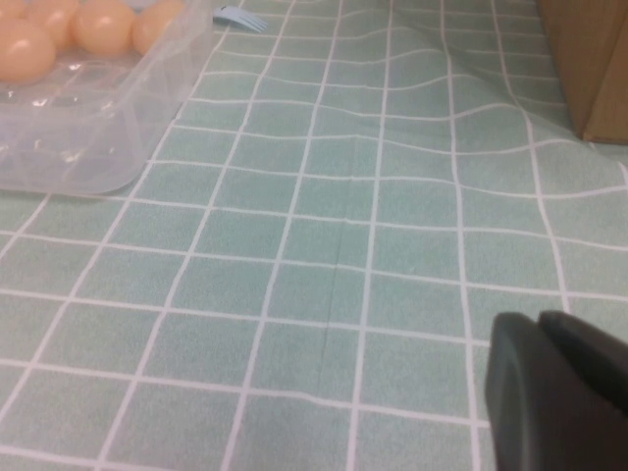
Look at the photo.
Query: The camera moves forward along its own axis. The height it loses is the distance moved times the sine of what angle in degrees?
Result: 42
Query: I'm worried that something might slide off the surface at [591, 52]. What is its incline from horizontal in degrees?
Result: 90
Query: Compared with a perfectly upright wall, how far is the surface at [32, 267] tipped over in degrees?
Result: 90
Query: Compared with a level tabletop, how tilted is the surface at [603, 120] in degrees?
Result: 88
